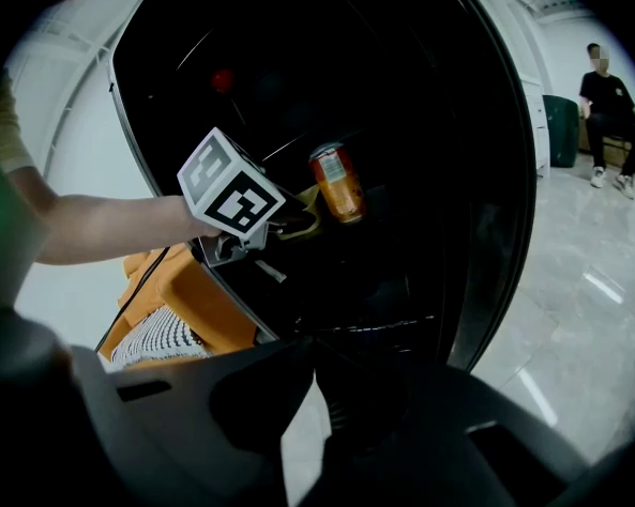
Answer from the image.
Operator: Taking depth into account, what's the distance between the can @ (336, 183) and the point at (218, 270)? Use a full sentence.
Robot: The can @ (336, 183) and the point at (218, 270) sit about 0.233 meters from each other.
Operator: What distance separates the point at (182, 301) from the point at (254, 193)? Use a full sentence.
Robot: The distance from the point at (182, 301) to the point at (254, 193) is 0.456 meters.
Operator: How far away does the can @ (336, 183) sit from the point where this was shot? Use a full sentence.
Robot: The depth at the can @ (336, 183) is 0.219 meters.
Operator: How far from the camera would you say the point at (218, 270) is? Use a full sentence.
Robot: Relative to the camera, the point at (218, 270) sits at a depth of 0.245 meters.
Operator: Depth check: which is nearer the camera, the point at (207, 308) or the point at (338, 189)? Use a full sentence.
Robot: Looking at the point at (207, 308) and the point at (338, 189), what sits nearer the lens is the point at (338, 189).
